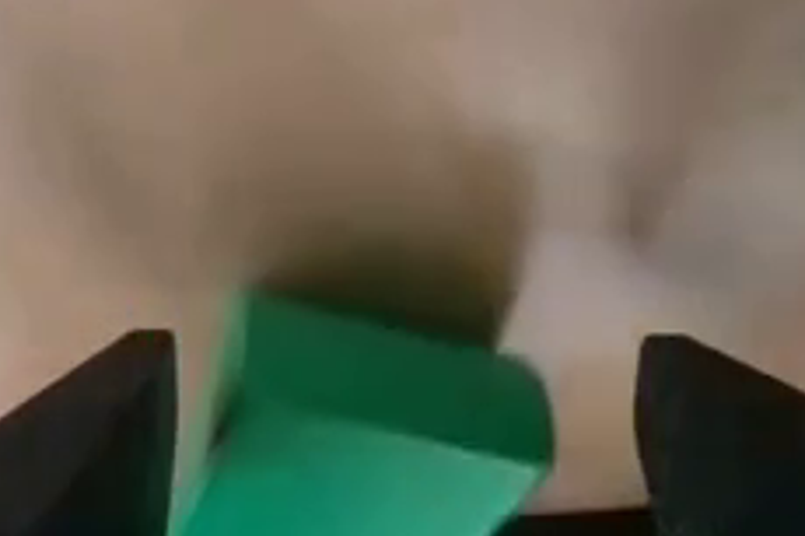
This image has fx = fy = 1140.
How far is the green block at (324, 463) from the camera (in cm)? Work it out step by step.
Real span ≈ 3.0 cm
Endpoints: (214, 430), (509, 520)
Span in the image = √((509 - 214)² + (520 - 430)²) = 308 px
Distance = focal length · real span / span in the image = 1140 · 3.0 / 308 = 11.1 cm
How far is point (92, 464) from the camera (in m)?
0.08
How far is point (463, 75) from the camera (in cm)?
9.5
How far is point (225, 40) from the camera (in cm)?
9.4
